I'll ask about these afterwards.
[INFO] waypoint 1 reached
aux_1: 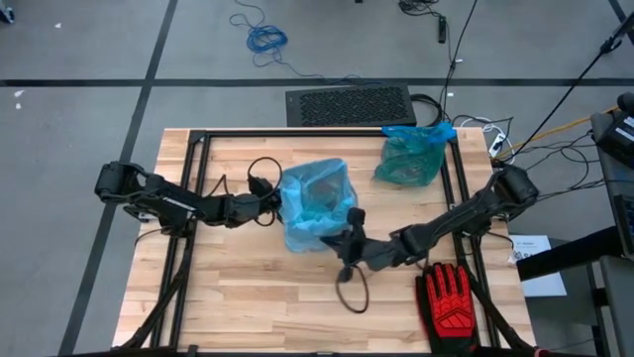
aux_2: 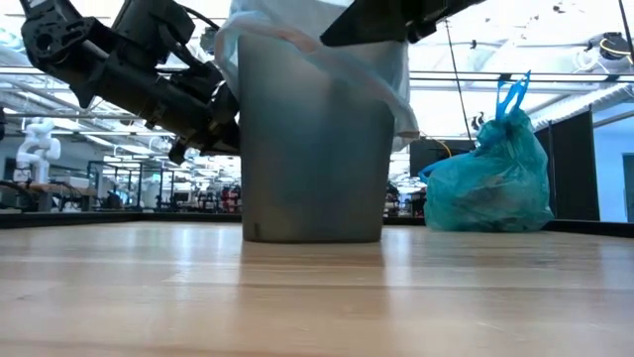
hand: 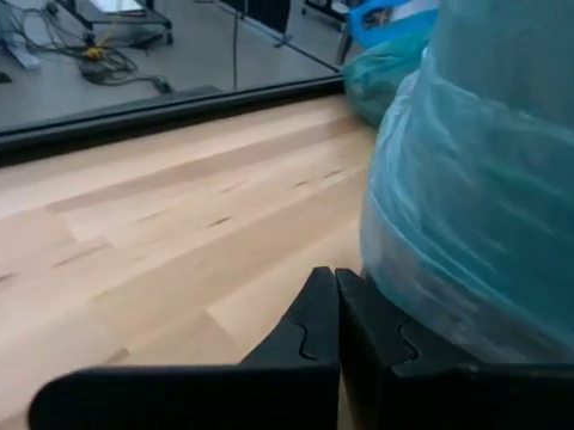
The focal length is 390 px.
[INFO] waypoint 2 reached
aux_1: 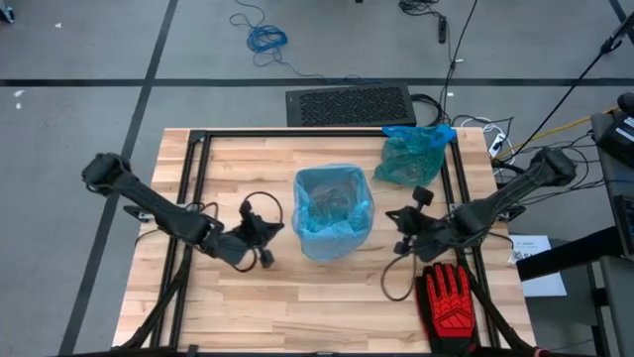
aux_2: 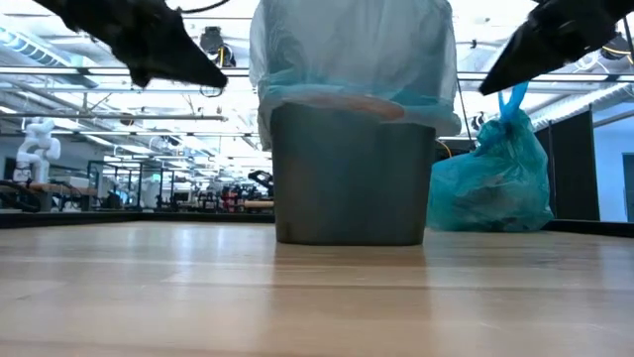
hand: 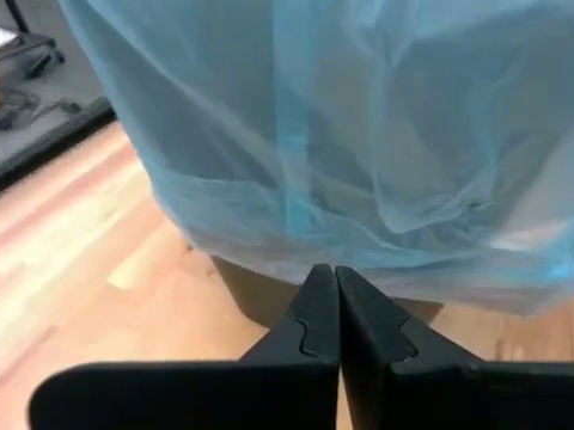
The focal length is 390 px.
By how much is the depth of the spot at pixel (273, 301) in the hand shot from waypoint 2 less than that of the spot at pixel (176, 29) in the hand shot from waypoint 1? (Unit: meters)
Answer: 2.8 metres
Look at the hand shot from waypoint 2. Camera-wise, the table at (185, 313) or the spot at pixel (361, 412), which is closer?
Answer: the spot at pixel (361, 412)
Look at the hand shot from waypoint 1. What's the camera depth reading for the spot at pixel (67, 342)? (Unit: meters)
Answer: 0.2 metres
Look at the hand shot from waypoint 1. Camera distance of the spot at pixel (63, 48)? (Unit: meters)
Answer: 2.3 metres
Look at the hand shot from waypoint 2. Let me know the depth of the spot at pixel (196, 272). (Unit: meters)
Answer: 0.3 metres
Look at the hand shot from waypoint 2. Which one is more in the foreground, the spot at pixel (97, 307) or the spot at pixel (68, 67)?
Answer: the spot at pixel (97, 307)
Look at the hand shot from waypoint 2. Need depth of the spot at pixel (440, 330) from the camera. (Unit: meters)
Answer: 0.3 metres
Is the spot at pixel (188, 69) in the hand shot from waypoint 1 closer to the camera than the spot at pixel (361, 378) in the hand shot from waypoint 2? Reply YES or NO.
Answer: NO
